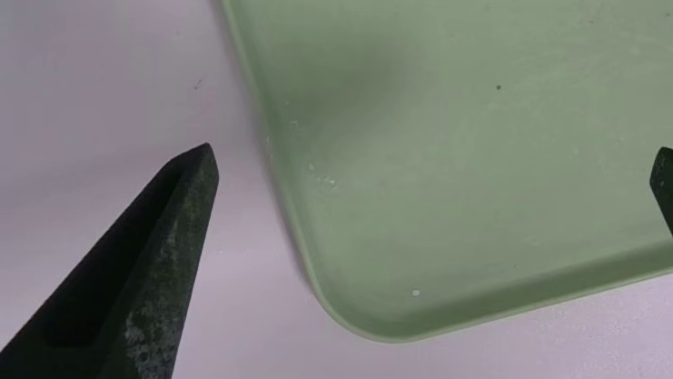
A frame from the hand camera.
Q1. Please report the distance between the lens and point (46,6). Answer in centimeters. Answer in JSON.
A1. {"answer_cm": 22.3}

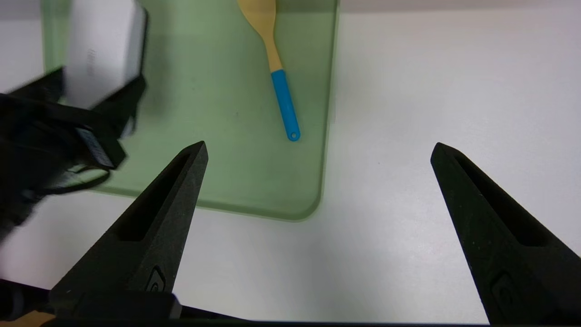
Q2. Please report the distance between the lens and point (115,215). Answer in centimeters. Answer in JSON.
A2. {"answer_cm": 40.2}

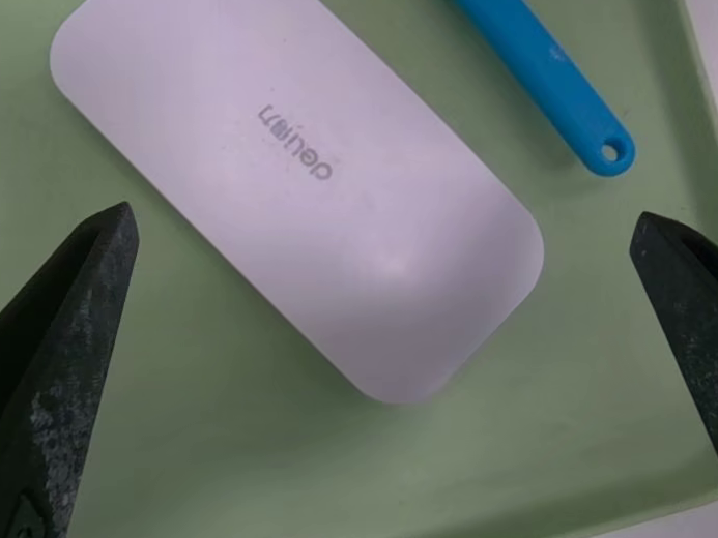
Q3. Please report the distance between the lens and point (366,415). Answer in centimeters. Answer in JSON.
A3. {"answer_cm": 18.7}

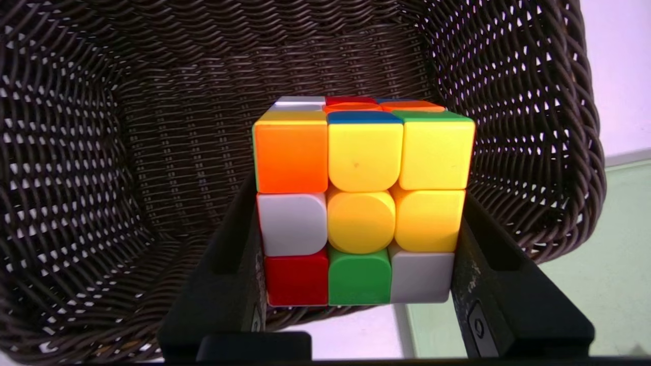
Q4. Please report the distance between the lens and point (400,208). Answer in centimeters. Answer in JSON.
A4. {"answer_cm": 9.9}

